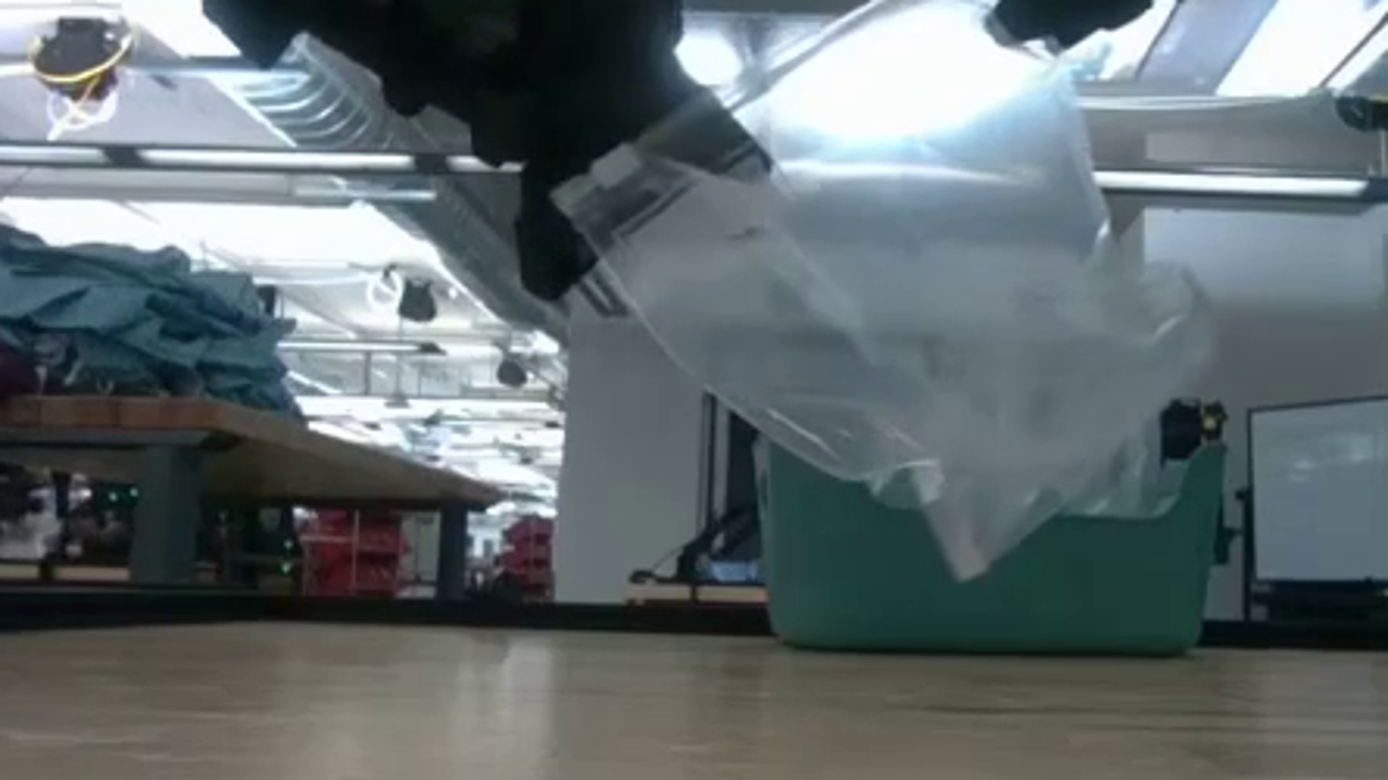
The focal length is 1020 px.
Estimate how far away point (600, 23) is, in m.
0.332
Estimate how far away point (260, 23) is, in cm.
38.3
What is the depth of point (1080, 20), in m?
0.373
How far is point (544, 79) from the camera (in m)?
0.324
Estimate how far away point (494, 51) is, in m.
0.341
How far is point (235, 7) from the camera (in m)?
0.370
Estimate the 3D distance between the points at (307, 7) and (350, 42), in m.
0.019
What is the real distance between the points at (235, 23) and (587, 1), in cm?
15.1
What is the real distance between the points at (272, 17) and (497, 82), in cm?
11.0
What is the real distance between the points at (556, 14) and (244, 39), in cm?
14.6
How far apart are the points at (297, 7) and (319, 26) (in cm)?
0.9
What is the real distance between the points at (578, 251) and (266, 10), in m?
0.141
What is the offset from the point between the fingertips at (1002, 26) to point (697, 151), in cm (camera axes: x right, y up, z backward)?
-10.7, -5.5, 3.0
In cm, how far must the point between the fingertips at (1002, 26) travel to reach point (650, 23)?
12.6
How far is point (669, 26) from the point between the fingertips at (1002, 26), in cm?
13.8
